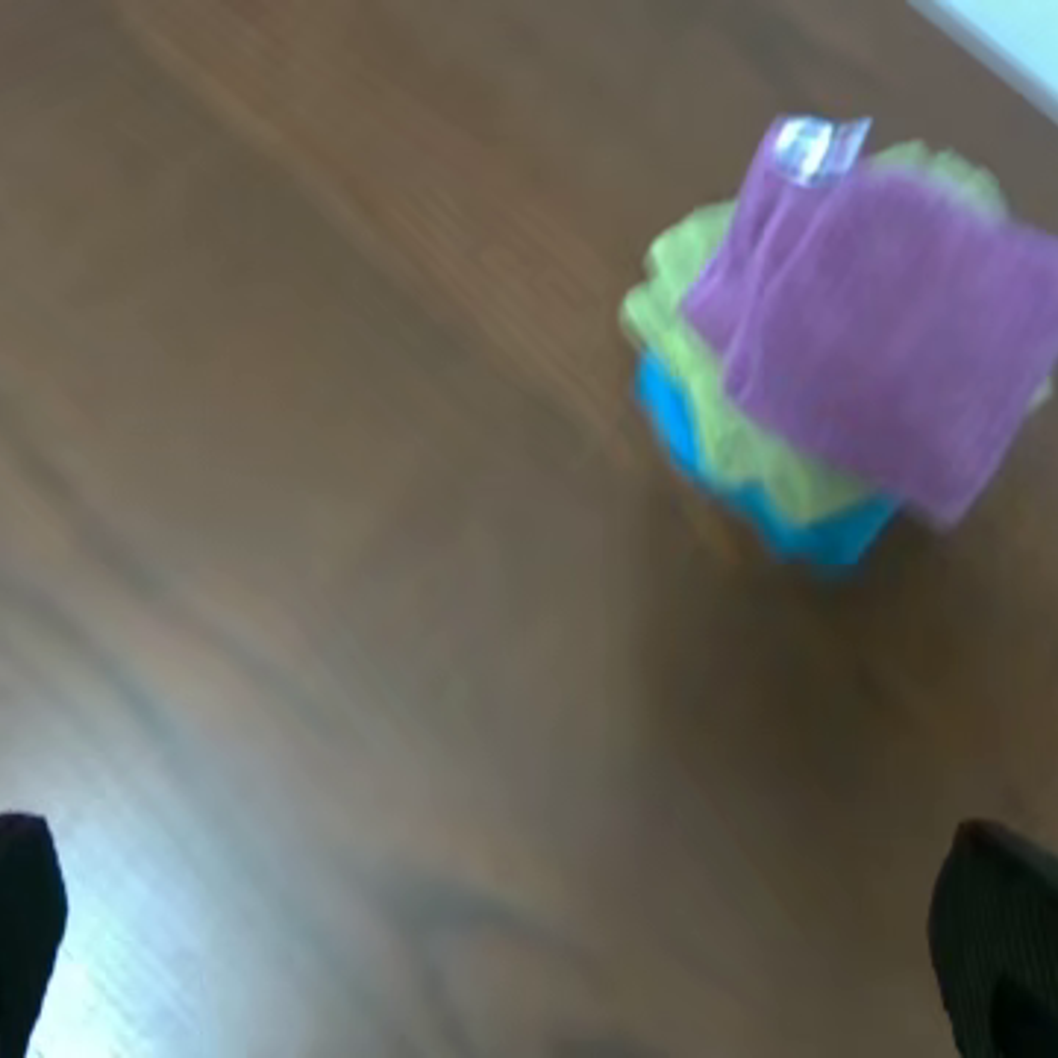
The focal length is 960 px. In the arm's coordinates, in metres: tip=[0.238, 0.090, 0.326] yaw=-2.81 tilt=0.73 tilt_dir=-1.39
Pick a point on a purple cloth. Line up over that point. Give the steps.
Purple cloth: at (903, 304)
Spot straight below the gripper: (383, 803)
Offset right in the picture ≈ 0.194 m
Offset up in the picture ≈ 0.193 m
Picture right, in the arm's axes = (cos(yaw), sin(yaw)) = (cos(-2.81), sin(-2.81)) = (-0.946, -0.326)
Picture up, in the arm's axes = (-sin(yaw), cos(yaw)) = (0.326, -0.946)
Move = offset right × picture right + offset up × picture up = 0.194 × (-0.946, -0.326) + 0.193 × (0.326, -0.946) = (-0.121, -0.246) m
Goal = tip + move = (0.238, 0.090) + (-0.121, -0.246) = (0.117, -0.156) m
Distance to move = √((-0.121)² + (-0.246)²) = 0.274 m
Lined up already (within 0.02 m)? 0.274 ≥ 0.02, so no
